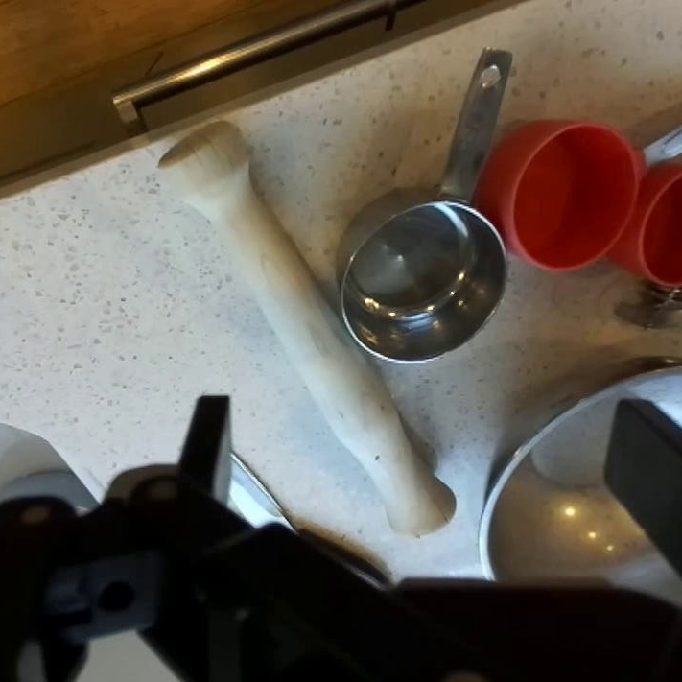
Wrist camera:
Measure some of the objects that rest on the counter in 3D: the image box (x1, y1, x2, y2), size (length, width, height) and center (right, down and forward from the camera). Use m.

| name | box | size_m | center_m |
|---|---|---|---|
| red measuring cup | [474, 121, 643, 271] | [0.080, 0.070, 0.049] | [0.106, -0.076, 0.368] |

